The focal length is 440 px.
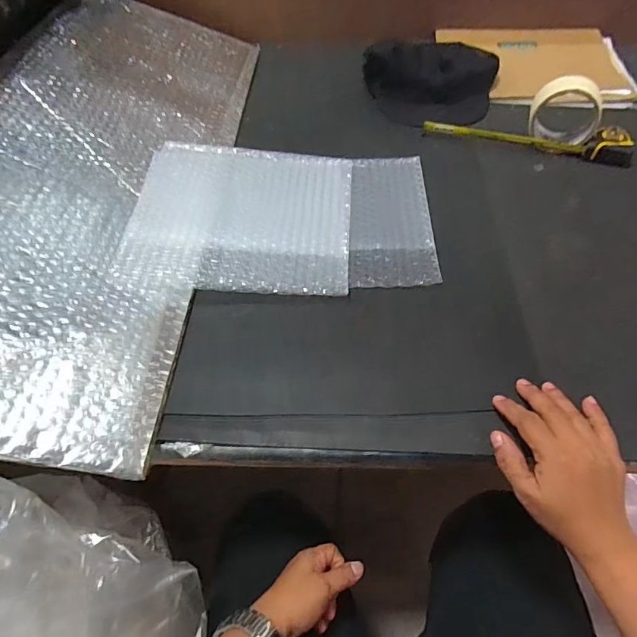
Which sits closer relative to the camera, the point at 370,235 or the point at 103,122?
the point at 370,235

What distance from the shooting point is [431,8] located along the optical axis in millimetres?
810

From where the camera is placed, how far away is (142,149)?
598mm

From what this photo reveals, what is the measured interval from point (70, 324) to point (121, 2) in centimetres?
66.5

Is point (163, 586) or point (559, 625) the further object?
point (559, 625)

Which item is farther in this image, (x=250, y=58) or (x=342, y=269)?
(x=250, y=58)

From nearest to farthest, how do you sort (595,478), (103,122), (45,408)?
(595,478) → (45,408) → (103,122)

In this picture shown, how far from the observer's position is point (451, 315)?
47.3 cm

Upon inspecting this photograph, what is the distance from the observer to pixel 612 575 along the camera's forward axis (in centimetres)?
32.3

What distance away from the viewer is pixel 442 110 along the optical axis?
678mm

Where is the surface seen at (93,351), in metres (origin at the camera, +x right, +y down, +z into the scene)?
(-0.212, 0.031, 0.418)

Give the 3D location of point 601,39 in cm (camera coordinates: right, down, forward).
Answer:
(49.1, -48.6, 77.3)

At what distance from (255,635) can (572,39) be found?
99.8 centimetres

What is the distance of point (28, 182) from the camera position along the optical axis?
19.81 inches

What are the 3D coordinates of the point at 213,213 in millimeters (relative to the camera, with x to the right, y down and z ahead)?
(-124, -124, 527)

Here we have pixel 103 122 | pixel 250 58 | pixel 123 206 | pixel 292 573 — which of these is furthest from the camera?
pixel 250 58

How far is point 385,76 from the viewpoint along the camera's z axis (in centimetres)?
67.7

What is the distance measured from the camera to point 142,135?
1.999 feet

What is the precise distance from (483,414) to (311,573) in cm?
23.5

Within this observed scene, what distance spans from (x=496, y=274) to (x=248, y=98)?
0.514 metres

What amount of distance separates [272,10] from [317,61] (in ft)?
0.455

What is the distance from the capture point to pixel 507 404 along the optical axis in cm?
39.2

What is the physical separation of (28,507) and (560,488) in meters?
0.415
